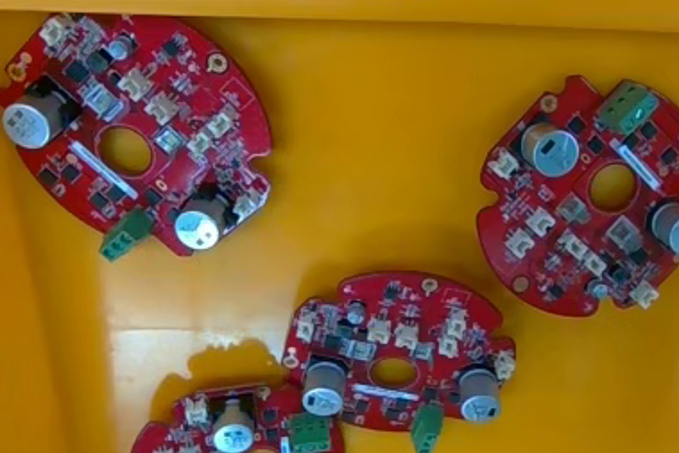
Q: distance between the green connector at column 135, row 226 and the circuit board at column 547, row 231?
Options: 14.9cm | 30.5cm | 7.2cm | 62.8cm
14.9cm
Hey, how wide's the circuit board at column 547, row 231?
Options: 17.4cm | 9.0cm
9.0cm
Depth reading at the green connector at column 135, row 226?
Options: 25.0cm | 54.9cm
25.0cm
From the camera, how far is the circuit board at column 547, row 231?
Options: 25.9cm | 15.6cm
25.9cm
